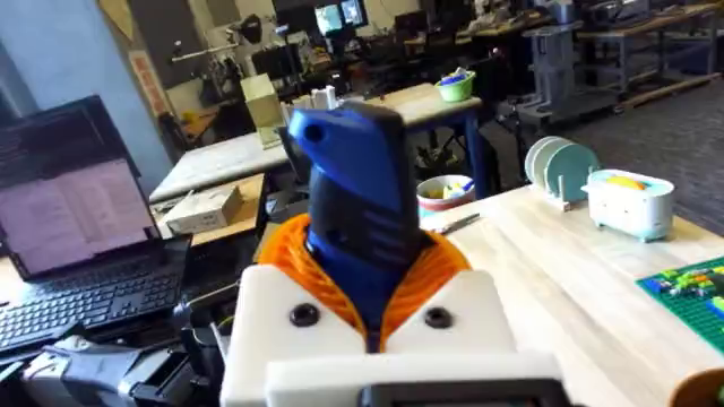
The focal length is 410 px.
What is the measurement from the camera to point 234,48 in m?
4.257

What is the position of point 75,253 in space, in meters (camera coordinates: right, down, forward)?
(-0.705, 0.137, 1.000)

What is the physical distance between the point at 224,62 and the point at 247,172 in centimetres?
264.9

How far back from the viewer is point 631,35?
300.9 centimetres

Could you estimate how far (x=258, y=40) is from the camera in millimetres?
4360

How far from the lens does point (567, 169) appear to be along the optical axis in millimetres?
715

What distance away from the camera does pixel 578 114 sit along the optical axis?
9.302ft

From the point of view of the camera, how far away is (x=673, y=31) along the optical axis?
132.64 inches

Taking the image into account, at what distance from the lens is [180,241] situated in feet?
3.325

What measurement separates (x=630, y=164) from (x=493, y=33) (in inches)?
63.41

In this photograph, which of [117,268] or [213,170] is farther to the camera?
[213,170]

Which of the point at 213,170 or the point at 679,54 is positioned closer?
the point at 213,170

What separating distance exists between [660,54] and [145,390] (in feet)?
13.776

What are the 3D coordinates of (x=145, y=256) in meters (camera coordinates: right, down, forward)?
(-0.530, 0.141, 0.990)

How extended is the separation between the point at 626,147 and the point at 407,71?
198.8cm

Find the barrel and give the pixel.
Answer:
(361, 215)

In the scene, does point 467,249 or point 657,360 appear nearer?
point 657,360

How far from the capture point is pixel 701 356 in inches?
17.86
